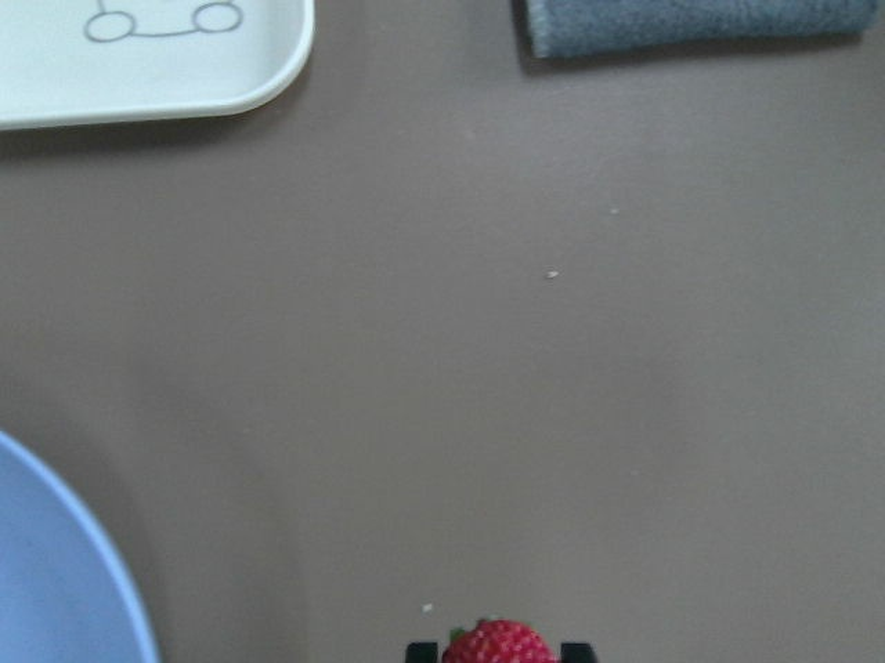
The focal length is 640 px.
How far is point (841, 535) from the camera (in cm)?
21.1
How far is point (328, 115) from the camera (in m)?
0.23
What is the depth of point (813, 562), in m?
0.21
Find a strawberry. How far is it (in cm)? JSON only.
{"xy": [499, 641], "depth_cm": 14.6}
